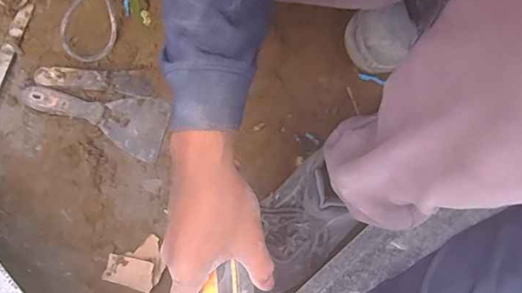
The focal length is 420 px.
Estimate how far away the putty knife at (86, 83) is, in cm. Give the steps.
Edge pixels: (33, 78), (152, 84)
Real size parallel to the image plane ≈ 17.2 cm
Size in pixels = √((152 - 33)² + (84 - 78)²) = 119 px
Distance from the camera = focal length × real size / size in pixels = 420 × 17.2 / 119 = 60.7 cm
